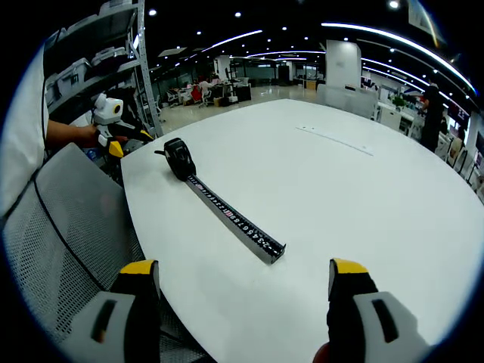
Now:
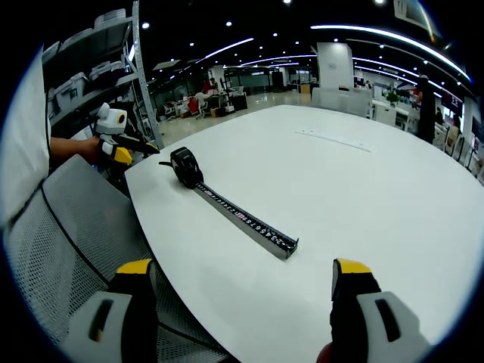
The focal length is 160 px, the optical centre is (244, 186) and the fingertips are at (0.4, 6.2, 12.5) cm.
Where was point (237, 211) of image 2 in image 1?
[226, 208]
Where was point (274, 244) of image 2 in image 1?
[260, 247]
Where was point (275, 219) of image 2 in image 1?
[264, 220]
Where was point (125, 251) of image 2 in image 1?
[113, 244]
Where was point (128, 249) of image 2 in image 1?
[117, 241]
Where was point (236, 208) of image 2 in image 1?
[225, 205]
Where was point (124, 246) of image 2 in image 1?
[112, 239]
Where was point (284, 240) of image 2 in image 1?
[271, 244]
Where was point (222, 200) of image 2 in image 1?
[212, 195]
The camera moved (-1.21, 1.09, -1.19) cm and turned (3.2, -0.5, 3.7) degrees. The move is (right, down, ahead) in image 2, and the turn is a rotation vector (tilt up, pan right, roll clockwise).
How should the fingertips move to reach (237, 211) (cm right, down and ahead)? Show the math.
Same point in image 1: (226, 208)
Lens distortion: small
Corrected for the turn = (226, 208) rotated by (-3.2, 0.5, -3.7) degrees = (229, 218)
Shift in x = 229 - 237 = -8 px, too small to triangulate
Depth: about 26.5 cm
Right of the camera = (x - centre x) * depth / focal length = (237 - 244) * 26.5 / 160 = -1.2 cm
Down from the camera = (y - centre y) * depth / focal length = (211 - 186) * 26.5 / 160 = 4.1 cm
Offset = (right, down, depth) - fingertips = (-1.2, 4.1, 26.5) - (0.4, 6.2, 12.5) = (-1.6, -2.1, 14.0) cm
Between the fingers? no
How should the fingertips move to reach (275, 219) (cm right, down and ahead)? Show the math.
Same point in image 1: (264, 220)
Lens distortion: small
Corrected for the turn = (264, 220) rotated by (-3.2, 0.5, -3.7) degrees = (268, 228)
Shift in y = 228 - 219 = 9 px, too small to triangulate
Depth: about 25.3 cm
Right of the camera = (x - centre x) * depth / focal length = (275 - 244) * 25.3 / 160 = 4.9 cm
Down from the camera = (y - centre y) * depth / focal length = (219 - 186) * 25.3 / 160 = 5.2 cm
Offset = (right, down, depth) - fingertips = (4.9, 5.2, 25.3) - (0.4, 6.2, 12.5) = (4.5, -1.0, 12.8) cm
Between the fingers? no
